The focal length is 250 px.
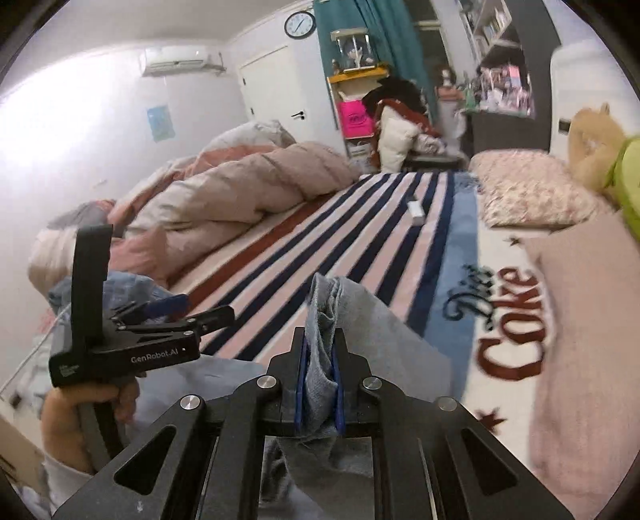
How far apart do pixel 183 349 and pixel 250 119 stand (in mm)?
3653

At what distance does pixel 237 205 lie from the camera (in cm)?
65.3

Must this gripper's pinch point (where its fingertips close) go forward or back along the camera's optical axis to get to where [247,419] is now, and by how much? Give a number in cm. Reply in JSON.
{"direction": "back", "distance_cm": 7.0}

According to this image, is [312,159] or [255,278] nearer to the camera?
[255,278]

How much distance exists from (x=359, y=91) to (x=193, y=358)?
9.045 feet

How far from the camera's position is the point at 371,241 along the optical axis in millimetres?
522

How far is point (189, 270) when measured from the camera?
1.972 feet

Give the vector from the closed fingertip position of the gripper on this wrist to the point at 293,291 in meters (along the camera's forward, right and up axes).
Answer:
(0.313, -0.039, 0.003)

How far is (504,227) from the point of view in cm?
42.3

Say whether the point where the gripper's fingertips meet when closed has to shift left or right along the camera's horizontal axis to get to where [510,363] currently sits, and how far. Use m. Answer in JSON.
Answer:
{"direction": "right", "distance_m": 0.226}

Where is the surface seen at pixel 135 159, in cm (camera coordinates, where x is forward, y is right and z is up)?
(178.2, -178.0, 111.9)

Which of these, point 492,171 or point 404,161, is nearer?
point 492,171

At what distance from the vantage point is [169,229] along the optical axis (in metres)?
0.598

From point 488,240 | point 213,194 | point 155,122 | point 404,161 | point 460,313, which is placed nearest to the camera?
point 460,313

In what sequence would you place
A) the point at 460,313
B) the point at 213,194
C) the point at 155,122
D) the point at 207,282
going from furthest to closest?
the point at 155,122 > the point at 213,194 > the point at 207,282 > the point at 460,313

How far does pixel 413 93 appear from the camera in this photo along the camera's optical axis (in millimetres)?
1338

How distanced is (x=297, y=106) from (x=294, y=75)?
44.2 centimetres

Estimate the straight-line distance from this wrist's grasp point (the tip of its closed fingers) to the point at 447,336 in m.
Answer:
0.226

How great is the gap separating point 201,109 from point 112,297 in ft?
9.770

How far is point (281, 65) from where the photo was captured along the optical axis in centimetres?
225.0

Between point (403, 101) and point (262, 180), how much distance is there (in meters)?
1.428

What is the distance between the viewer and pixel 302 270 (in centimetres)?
49.1

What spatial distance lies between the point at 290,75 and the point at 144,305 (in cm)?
323.1

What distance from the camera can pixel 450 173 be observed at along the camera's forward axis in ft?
2.718

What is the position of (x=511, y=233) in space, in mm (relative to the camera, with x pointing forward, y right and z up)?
(399, 423, 83)

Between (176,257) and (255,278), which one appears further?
(176,257)

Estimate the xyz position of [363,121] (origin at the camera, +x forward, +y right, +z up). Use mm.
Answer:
(2095, 493, 1499)
